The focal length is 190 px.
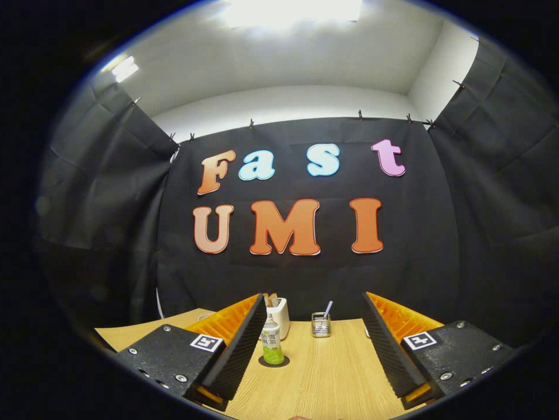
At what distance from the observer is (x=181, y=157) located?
1375 millimetres

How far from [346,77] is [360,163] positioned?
178.3 cm

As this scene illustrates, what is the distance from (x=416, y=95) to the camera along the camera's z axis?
144.9 cm

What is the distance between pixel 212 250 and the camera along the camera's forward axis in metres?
0.979

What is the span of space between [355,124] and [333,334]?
1.382 metres

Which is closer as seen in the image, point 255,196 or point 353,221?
point 353,221

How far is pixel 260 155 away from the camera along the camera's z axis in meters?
1.145

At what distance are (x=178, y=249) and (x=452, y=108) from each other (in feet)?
6.631

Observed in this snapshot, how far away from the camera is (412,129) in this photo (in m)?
1.001

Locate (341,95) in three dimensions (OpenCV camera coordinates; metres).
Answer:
(0.635, -1.532, 1.752)

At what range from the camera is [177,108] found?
7.707ft

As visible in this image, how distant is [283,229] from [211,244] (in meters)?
0.420

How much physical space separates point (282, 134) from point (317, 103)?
99.0cm

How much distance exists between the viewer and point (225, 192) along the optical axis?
109.5 cm

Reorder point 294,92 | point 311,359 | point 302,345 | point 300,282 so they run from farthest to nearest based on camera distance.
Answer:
1. point 294,92
2. point 300,282
3. point 302,345
4. point 311,359

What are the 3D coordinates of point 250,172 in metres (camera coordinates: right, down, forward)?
(-0.176, -0.253, 1.105)

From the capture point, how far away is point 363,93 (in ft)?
5.695

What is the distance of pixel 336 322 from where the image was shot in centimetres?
67.8

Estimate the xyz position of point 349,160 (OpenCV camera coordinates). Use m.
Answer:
(0.385, -0.329, 0.994)

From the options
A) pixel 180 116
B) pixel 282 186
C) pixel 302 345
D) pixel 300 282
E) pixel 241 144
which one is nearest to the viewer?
pixel 302 345

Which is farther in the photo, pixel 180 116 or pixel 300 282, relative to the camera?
pixel 180 116

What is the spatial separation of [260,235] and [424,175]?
0.994 meters

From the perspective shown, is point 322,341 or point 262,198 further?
point 262,198
